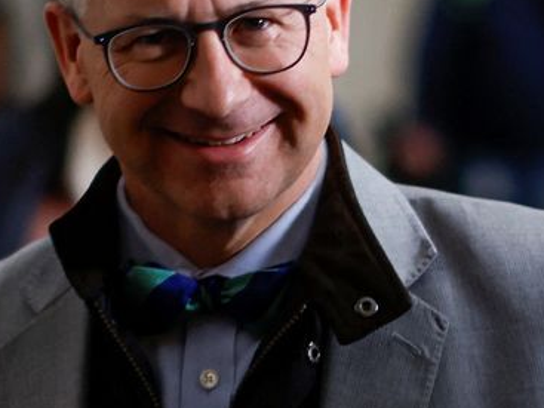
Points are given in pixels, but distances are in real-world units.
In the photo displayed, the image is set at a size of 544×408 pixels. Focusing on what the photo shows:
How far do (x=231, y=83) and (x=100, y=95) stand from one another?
26 cm

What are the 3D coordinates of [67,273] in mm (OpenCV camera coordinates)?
(-236, 80, 4414)

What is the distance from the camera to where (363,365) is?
165 inches

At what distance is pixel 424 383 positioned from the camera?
164 inches

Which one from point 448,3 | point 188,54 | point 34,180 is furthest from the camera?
point 448,3

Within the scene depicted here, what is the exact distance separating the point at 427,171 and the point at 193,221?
12.1 meters

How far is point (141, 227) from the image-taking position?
455 cm

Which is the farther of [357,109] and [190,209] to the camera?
[357,109]

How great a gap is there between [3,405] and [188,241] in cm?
29

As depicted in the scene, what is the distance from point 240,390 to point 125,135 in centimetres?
31

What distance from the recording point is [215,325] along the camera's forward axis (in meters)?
4.37

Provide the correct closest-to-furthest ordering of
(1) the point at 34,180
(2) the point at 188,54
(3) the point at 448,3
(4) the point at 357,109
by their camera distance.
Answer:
1. (2) the point at 188,54
2. (1) the point at 34,180
3. (3) the point at 448,3
4. (4) the point at 357,109

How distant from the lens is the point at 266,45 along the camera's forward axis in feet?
13.4

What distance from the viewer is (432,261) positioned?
171 inches

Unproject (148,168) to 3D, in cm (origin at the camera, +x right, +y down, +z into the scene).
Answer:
(-14, -4, 425)

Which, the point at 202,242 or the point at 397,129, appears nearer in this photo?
the point at 202,242

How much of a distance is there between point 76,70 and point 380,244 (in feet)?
1.50

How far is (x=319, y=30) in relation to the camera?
4.20m

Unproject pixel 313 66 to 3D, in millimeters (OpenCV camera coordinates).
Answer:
(45, -151, 4182)

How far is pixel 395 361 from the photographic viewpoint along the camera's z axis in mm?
4195

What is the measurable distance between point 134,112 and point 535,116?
42.5 feet

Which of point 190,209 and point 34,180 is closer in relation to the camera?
point 190,209

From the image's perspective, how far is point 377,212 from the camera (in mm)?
4370
